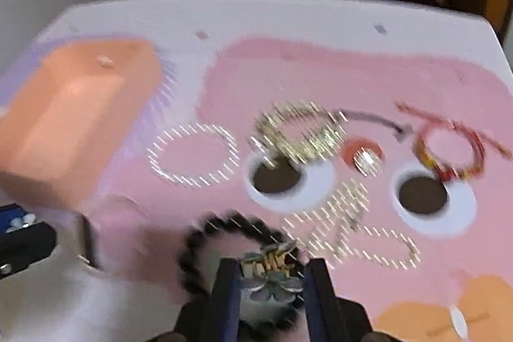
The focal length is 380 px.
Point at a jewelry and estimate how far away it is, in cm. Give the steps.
Pixel: (182, 131)
Edges: (149, 164), (237, 147)
Apparent size = sqrt((237 - 149)^2 + (164 - 147)^2) = 90 px
Actual size ≈ 7.6 cm
Distance from the camera = focal length * actual size / apparent size = 380 * 7.6 / 90 = 32.1 cm
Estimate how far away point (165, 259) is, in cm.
25.2
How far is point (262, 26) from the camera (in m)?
0.431
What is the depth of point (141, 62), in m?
0.336
